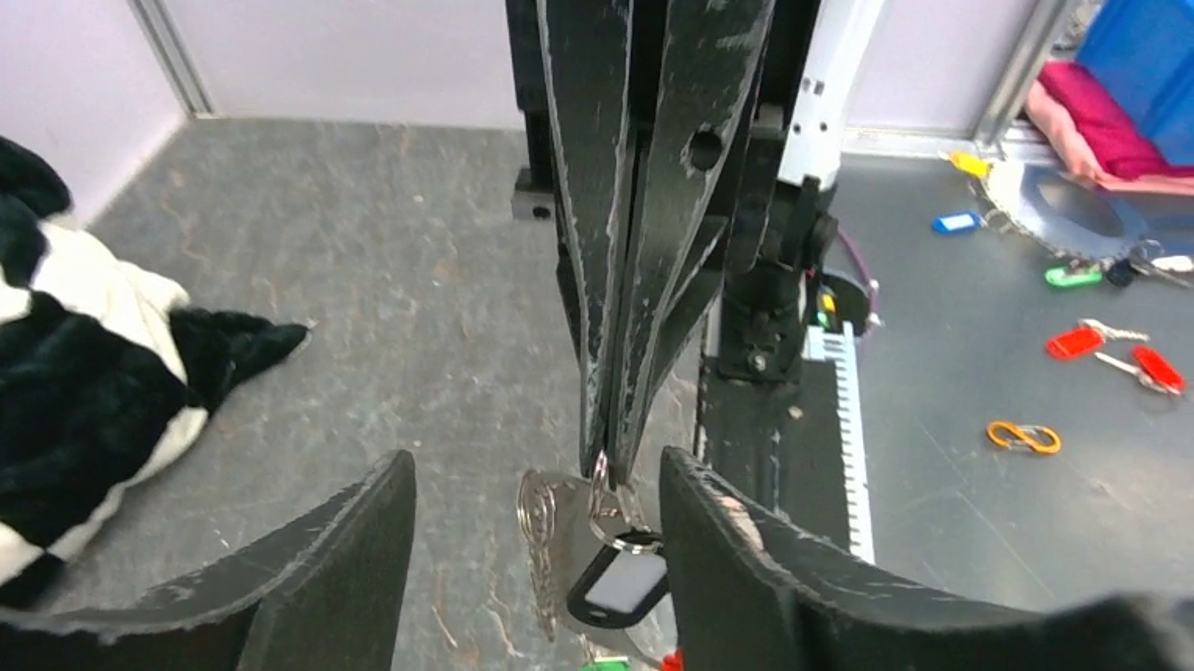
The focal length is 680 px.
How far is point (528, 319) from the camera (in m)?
0.642
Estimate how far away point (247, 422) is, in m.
0.588
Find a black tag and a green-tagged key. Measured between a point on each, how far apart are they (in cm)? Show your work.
Black tag: pixel (621, 585), depth ~ 17.3 cm
Green-tagged key: pixel (1068, 276), depth ~ 61.7 cm
Offset in the image plane ~ 48.8 cm
Depth offset = 61.7 - 17.3 = 44.4 cm
Distance = sqrt(offset in the image plane**2 + depth offset**2) = sqrt(48.8**2 + 44.4**2) = 66.0 cm
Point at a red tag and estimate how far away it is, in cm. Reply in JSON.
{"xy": [1076, 342], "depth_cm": 57.5}
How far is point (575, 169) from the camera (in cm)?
15.4
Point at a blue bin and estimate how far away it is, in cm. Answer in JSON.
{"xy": [1137, 53], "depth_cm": 70.0}
